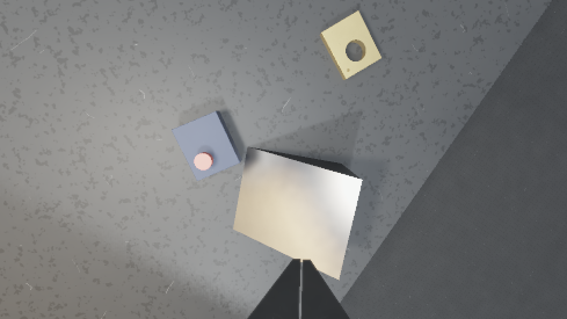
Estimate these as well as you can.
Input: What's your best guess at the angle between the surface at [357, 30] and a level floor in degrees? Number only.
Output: 0
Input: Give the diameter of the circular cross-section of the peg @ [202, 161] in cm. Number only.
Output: 2.3
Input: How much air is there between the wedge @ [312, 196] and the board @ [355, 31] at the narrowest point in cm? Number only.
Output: 12.7
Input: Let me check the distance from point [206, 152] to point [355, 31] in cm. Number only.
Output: 27.3
